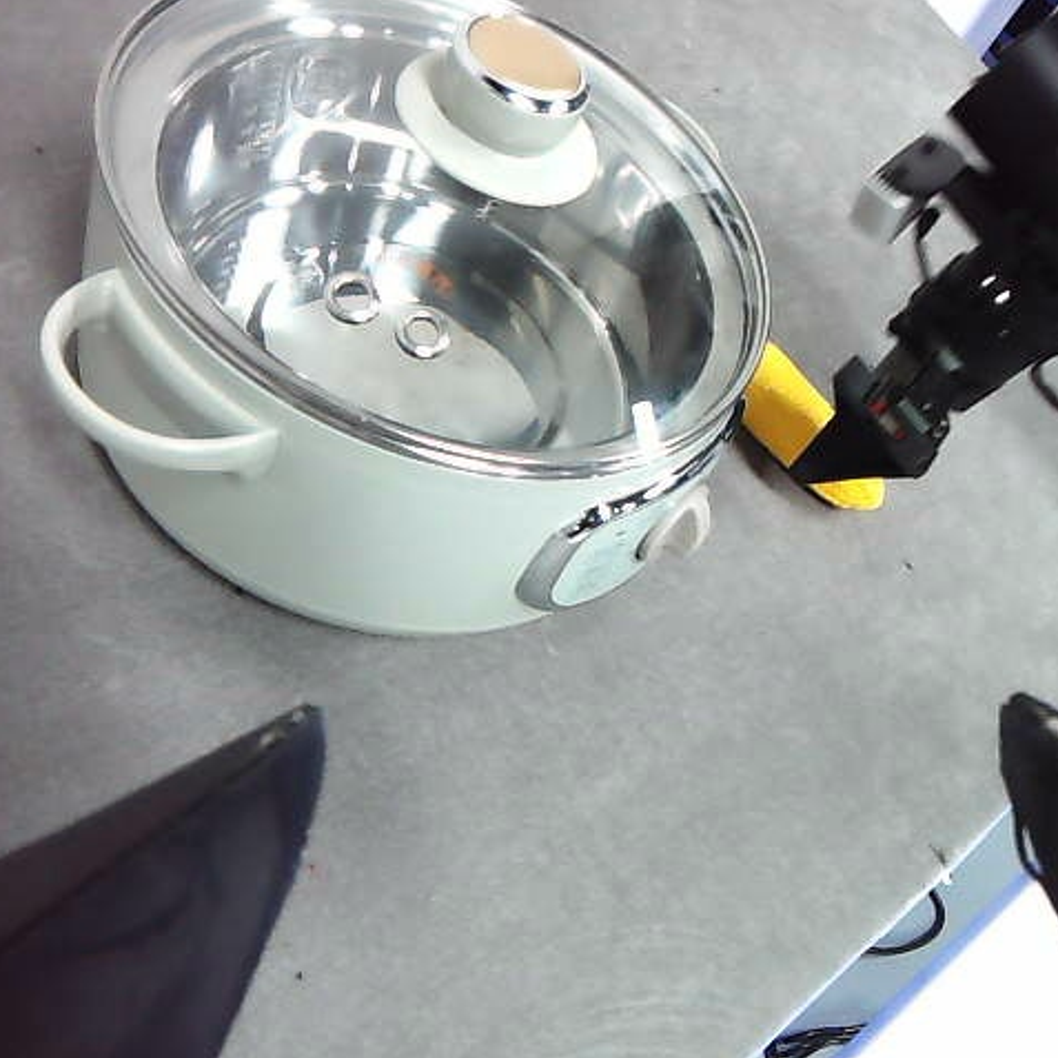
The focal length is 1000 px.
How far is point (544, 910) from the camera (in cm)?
38.3
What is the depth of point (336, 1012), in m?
0.337
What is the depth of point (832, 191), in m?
0.747
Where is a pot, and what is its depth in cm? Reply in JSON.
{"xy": [362, 517], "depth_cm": 32.3}
